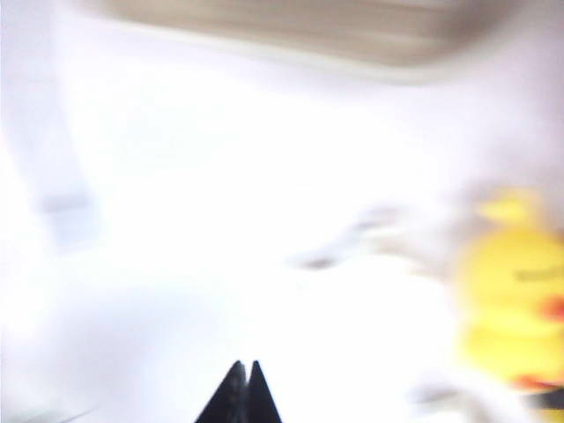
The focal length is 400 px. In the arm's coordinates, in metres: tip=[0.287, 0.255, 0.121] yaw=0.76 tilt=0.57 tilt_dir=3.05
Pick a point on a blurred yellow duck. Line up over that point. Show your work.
Blurred yellow duck: at (515, 292)
Where the gripper would land: (347, 272)
Offset right in the image ≈ 0.064 m
Offset up in the image ≈ 0.000 m
Image right, in the arm's axes = (cos(yaw), sin(yaw)) = (cos(0.76), sin(0.76)) = (0.725, 0.689)
Image up, in the arm's axes = (-sin(yaw), cos(yaw)) = (-0.689, 0.725)
Move = offset right · image right + offset up · image up = 0.064 · (0.725, 0.689) + 0.000 · (-0.689, 0.725) = (0.046, 0.044) m
Target = tip + move = (0.287, 0.255) + (0.046, 0.044) = (0.333, 0.299) m
Length of the move = √(0.046² + 0.044²) = 0.064 m
Lined up to begin with (within 0.02 m)? 0.064 ≥ 0.02, so no
